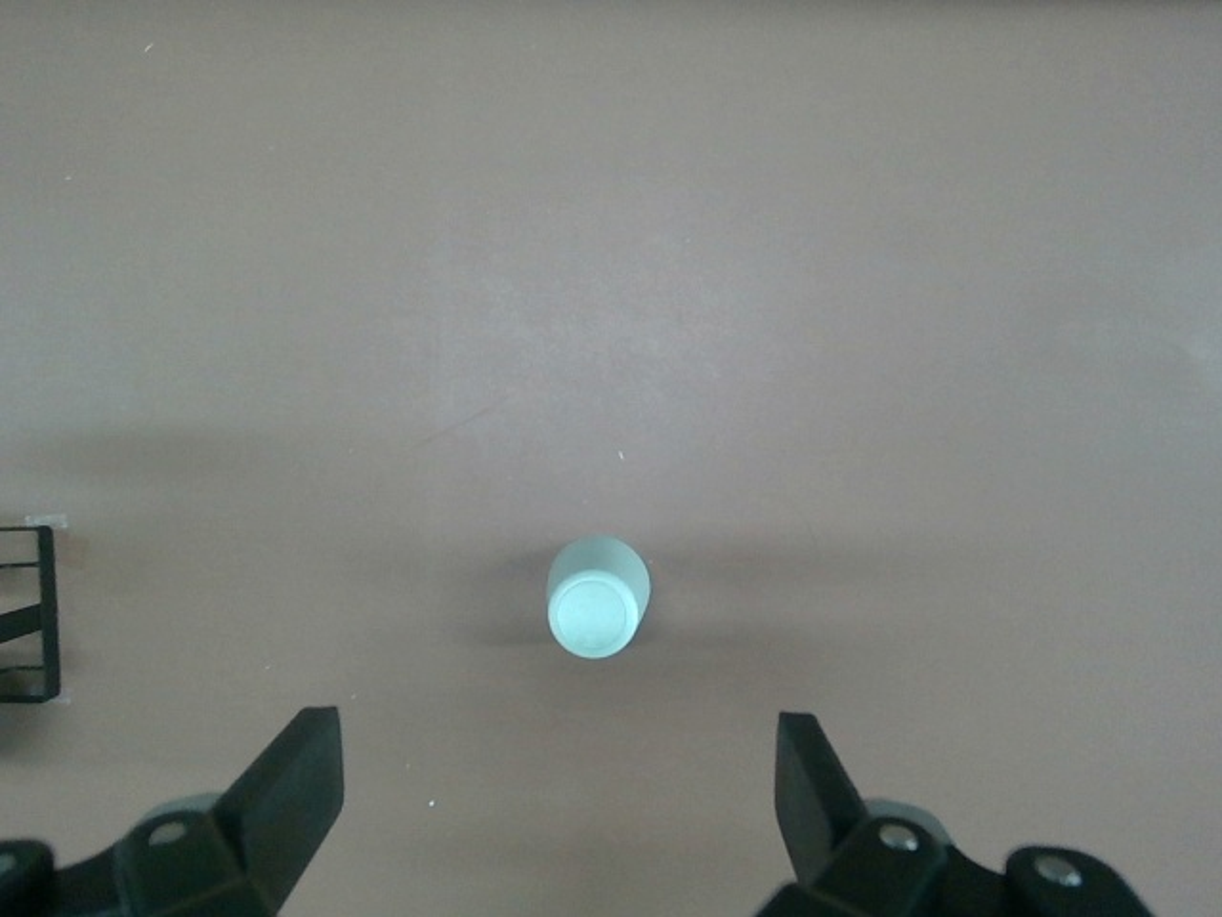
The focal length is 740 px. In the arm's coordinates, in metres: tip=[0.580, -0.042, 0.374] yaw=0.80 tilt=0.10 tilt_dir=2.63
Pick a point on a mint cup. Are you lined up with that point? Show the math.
Mint cup: pixel (600, 577)
Where the gripper would land: (610, 533)
Gap right in the image ≈ -0.004 m
Gap up in the image ≈ -0.017 m
Image right, in the arm's axes = (cos(yaw), sin(yaw)) = (cos(0.80), sin(0.80)) = (0.697, 0.717)
Image up, in the arm's axes = (-sin(yaw), cos(yaw)) = (-0.717, 0.697)
Move = gap right × image right + gap up × image up = -0.004 × (0.697, 0.717) + (-0.017) × (-0.717, 0.697) = (0.009, -0.015) m
Goal = tip + move = (0.580, -0.042) + (0.009, -0.015) = (0.589, -0.057) m
Length of the move = √(0.009² + (-0.015)²) = 0.017 m
Lined up (within 0.02 m)? 0.017 < 0.02, so yes
